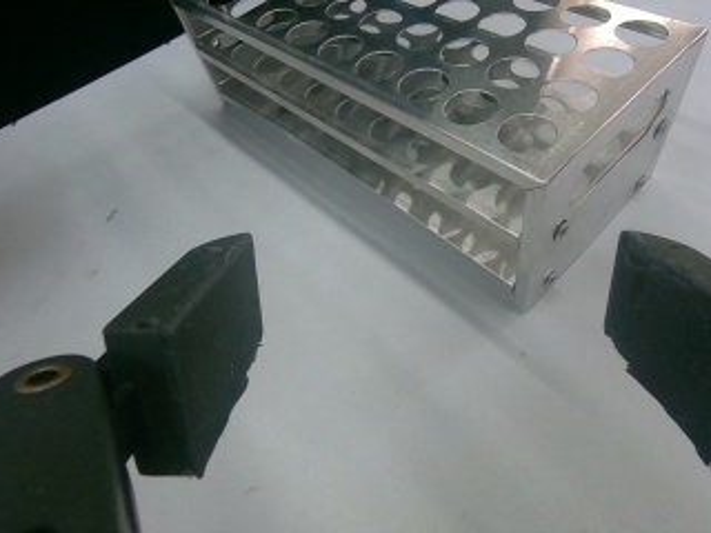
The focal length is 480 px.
Query: Find the real distance, not the image one, between the spot at pixel (x=114, y=340) and the spot at pixel (x=476, y=240). Reply in plain English.
Result: The Euclidean distance from the spot at pixel (x=114, y=340) to the spot at pixel (x=476, y=240) measures 14.7 cm.
Query: What is the distance between the camera and the spot at pixel (x=374, y=256)? Reply in plain English.
Result: Along the camera's viewing axis, the spot at pixel (x=374, y=256) is 22.7 cm out.
Query: Work out how far the spot at pixel (x=114, y=340) is from the camera's viewpoint. Reply in plain English.
Result: The scene depth at the spot at pixel (x=114, y=340) is 7.0 cm.
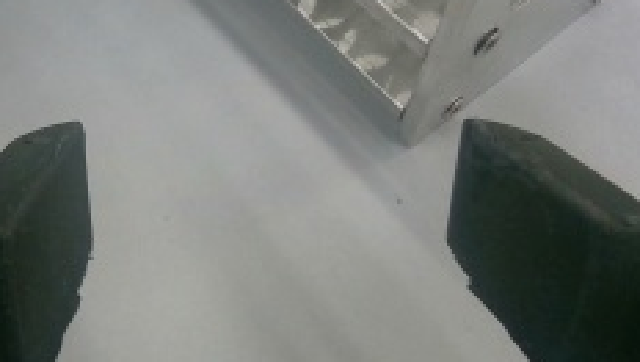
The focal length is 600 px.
Query: Find the real distance, not the image one, between the spot at pixel (x=70, y=70) and the spot at pixel (x=481, y=183). Reply in plain English.
Result: The Euclidean distance from the spot at pixel (x=70, y=70) to the spot at pixel (x=481, y=183) measures 14.7 cm.
Query: What is the distance between the camera and the spot at pixel (x=630, y=299)? Reply in plain English.
Result: Along the camera's viewing axis, the spot at pixel (x=630, y=299) is 7.9 cm out.
Query: Work out how far the spot at pixel (x=45, y=236) is from the camera's viewpoint. Reply in plain English.
Result: The scene depth at the spot at pixel (x=45, y=236) is 7.7 cm.
